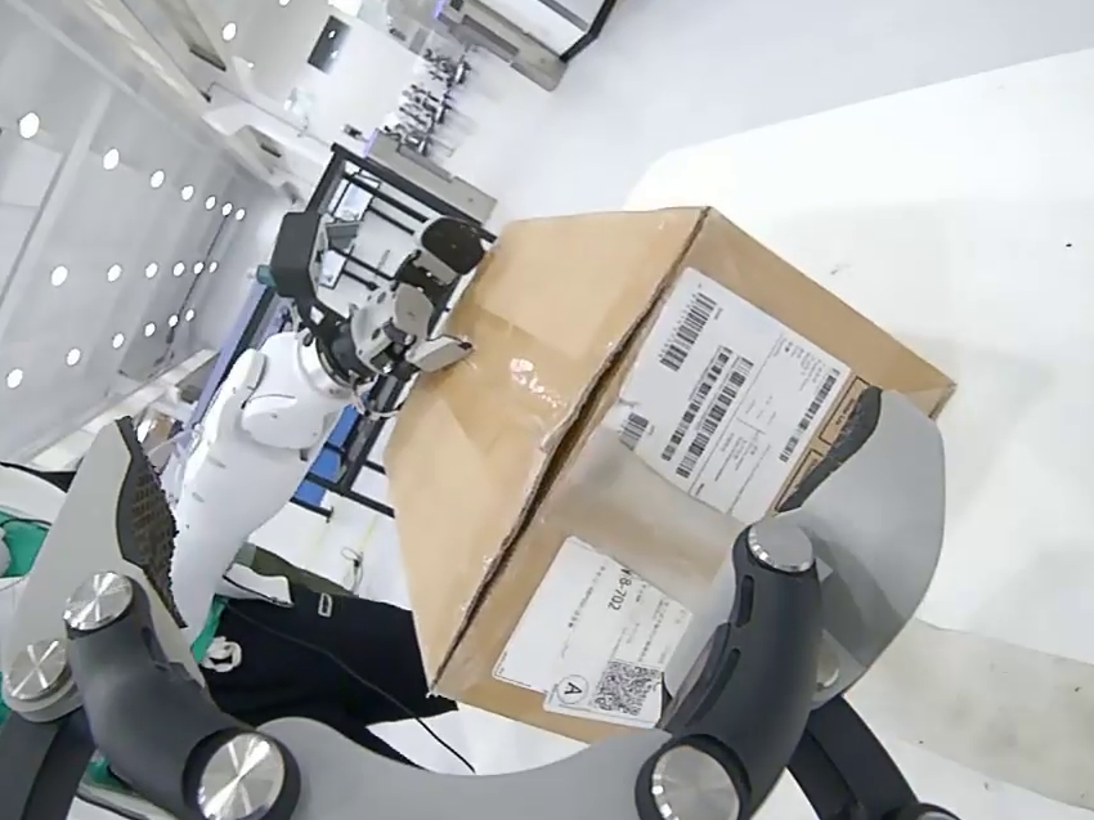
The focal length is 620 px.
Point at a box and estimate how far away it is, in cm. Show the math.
Location: (653, 381)
Edges: (452, 696), (770, 252)
Size in pixels = sqrt((770 - 452)^2 + (696 - 252)^2) = 546 px
Real size: about 23.8 cm
Depth = focal length * real size / size in pixels = 620 * 23.8 / 546 = 27.0 cm
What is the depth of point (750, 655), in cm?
6.7
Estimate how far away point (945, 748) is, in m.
0.221
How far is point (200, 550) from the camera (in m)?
0.601
